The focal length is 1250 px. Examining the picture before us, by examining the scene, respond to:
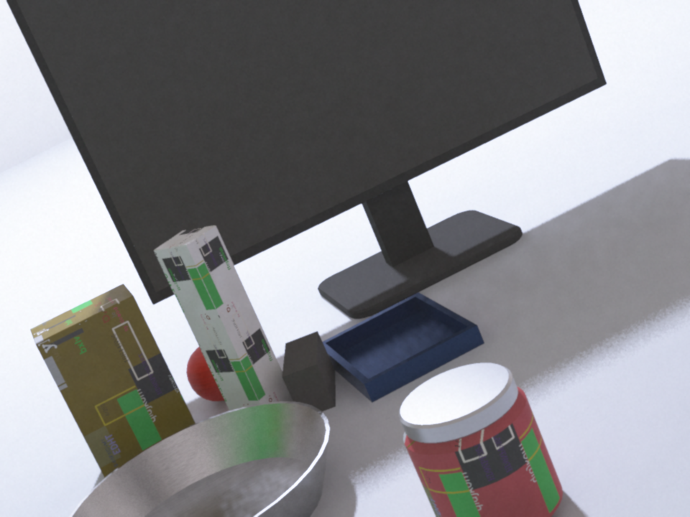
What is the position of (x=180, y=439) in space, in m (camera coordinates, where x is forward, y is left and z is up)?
(1.138, 0.149, -0.164)

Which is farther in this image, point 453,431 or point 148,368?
point 148,368

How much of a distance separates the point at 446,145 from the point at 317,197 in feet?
0.535

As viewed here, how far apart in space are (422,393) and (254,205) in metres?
0.551

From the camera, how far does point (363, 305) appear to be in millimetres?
1368

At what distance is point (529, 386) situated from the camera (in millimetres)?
1050

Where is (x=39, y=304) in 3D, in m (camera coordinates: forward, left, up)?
(2.009, 0.490, -0.073)

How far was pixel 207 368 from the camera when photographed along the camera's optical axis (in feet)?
4.145

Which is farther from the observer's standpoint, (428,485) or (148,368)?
(148,368)

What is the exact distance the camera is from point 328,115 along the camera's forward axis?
1.384m

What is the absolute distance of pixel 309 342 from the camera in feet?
3.991

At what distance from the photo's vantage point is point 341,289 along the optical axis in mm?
1450

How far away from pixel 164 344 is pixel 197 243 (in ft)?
1.477

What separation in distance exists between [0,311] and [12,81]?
1.843 m

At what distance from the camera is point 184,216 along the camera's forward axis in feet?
4.452

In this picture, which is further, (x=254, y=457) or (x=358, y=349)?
(x=358, y=349)

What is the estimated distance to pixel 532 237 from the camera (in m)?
1.387
